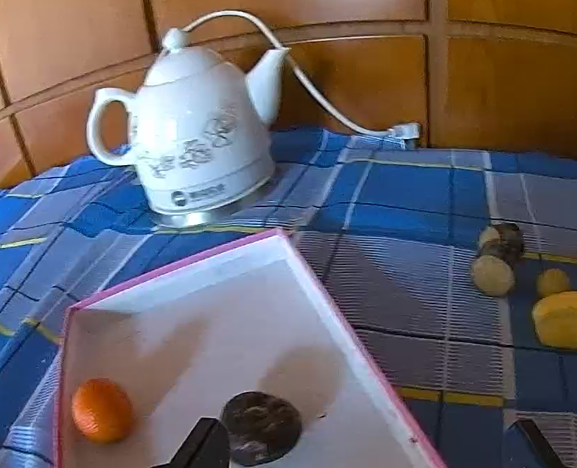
- Is point 330,32 nearer to the camera than point 153,72, or the other way round?
- Point 153,72
- Is it the case that the dark fruit at pixel 261,426 is closer to the camera than the white ceramic kettle at pixel 200,140? Reply YES or NO.
- YES
- For the log: distance between the dark fruit at pixel 261,426 and the white ceramic kettle at pixel 200,140? I need it in millimetres.
- 288 mm
- So how far away from us is point 567,46 in this picture? I need it in millimetres.
- 416 mm
- Find the distance between point 322,168 and the camera. I need it in millimetres.
- 514 mm
